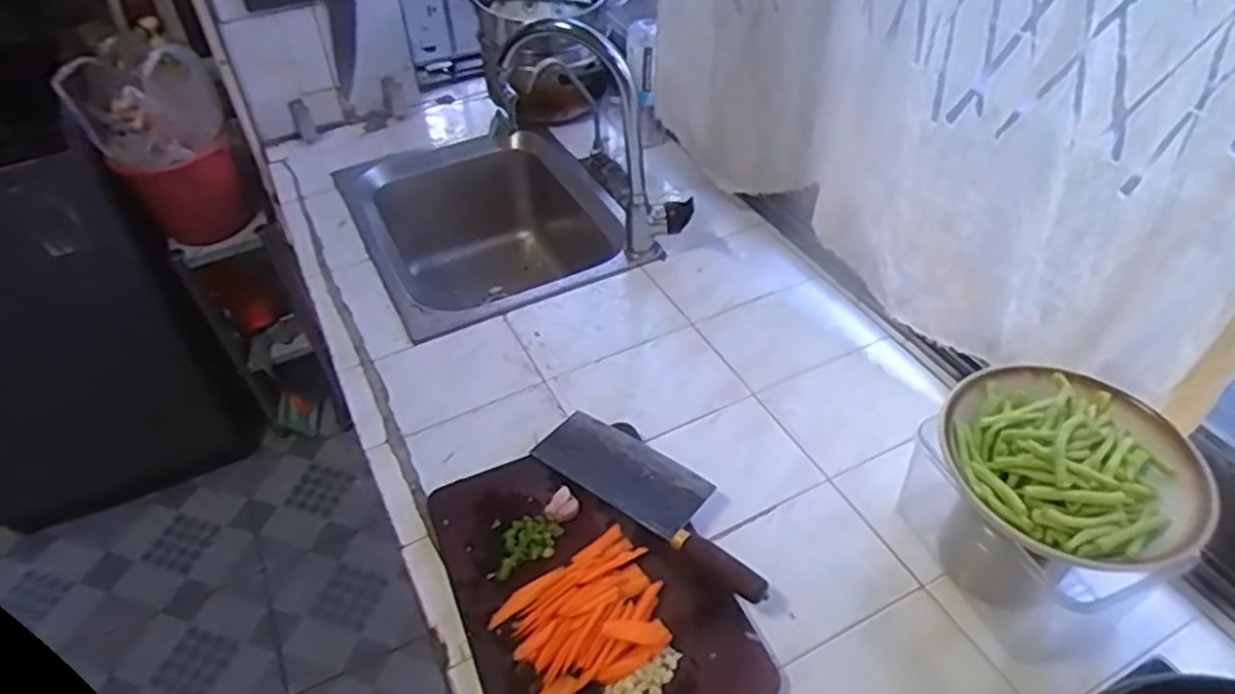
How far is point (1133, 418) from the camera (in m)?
0.647
